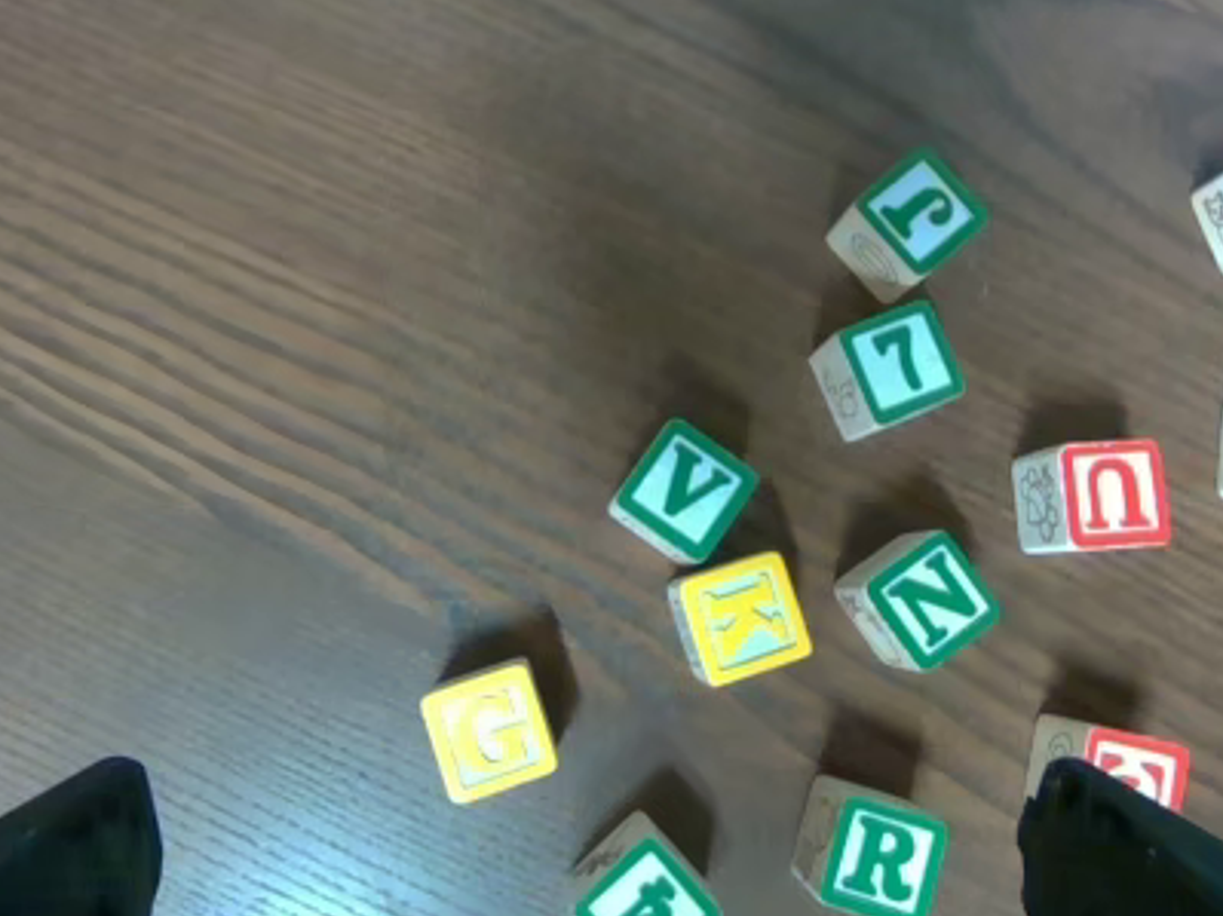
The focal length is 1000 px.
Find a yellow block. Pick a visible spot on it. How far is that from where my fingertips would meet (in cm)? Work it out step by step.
Where the fingertips would meet: pixel (573, 819), depth ≈ 9.5 cm
Yellow block: pixel (737, 608), depth ≈ 27.2 cm
Forward = object depth - fingertip depth = 27.2 - 9.5 = 17.7 cm
Right of the fingertips ≈ 4.3 cm
Down from the fingertips ≈ 0.5 cm
Straight-line distance = √(forward² + right² + down²) = √(17.7² + 4.3² + 0.5²) = 18.2 cm
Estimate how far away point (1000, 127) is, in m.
0.33
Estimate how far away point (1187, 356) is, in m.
0.32
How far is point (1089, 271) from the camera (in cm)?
32.1
